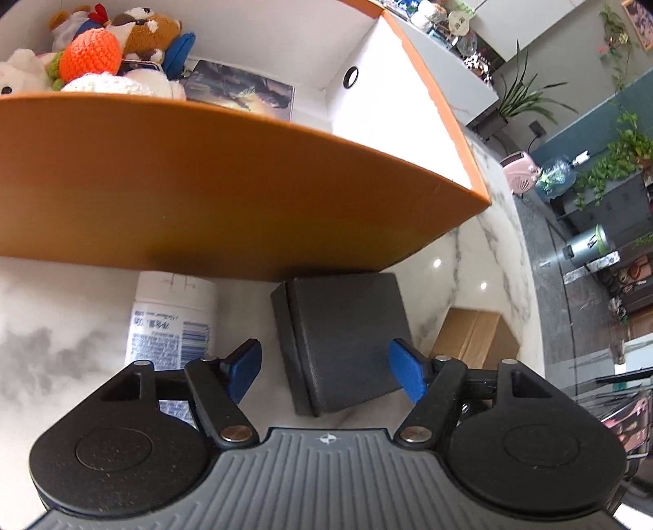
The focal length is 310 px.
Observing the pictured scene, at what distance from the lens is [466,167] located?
0.397 feet

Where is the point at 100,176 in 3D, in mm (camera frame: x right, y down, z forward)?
(-66, -28, 66)

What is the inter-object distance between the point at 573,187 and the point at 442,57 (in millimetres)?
1588

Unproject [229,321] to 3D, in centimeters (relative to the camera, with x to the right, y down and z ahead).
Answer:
(-5.0, 2.5, 14.8)

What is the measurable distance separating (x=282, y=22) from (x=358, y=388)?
0.894 ft

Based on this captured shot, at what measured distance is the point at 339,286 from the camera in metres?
0.152

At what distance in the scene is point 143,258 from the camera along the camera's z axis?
0.392 feet

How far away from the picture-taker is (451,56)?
3.810 ft

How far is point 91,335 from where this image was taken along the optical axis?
0.108m

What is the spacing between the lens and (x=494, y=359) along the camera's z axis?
0.160m

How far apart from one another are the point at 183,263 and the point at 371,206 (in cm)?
9.0

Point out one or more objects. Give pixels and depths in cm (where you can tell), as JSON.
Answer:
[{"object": "marble bench", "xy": [61, 310]}, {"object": "white bottle", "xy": [172, 322], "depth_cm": 10.9}, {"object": "orange storage bin", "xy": [204, 196], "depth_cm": 8.6}, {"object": "dark grey box", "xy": [343, 338], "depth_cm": 14.3}, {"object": "flat picture book", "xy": [241, 90], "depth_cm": 18.2}, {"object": "brown cardboard box", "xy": [474, 334], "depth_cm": 16.6}]

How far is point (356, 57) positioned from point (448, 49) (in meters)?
1.501

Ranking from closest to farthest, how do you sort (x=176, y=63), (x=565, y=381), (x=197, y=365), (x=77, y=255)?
(x=197, y=365), (x=77, y=255), (x=176, y=63), (x=565, y=381)

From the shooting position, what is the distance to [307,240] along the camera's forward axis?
0.125 m

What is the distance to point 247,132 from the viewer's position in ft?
0.211

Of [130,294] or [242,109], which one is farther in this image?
[242,109]

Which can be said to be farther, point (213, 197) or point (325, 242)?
point (325, 242)
